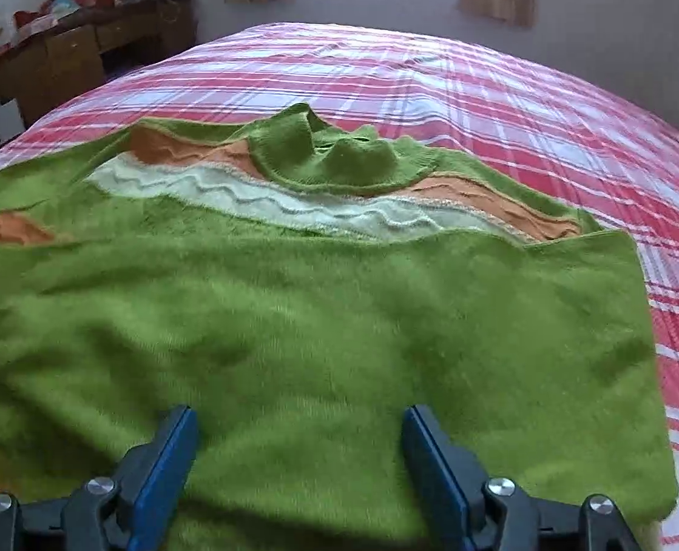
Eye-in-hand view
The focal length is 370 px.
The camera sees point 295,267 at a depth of fifteen centimetres.
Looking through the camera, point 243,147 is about twenty-five centimetres away.
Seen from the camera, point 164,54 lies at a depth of one hundred sixty-six centimetres.
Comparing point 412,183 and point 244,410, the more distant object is point 412,183.
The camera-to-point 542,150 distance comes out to thirty-two centimetres.
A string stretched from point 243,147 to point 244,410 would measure twenty centimetres.
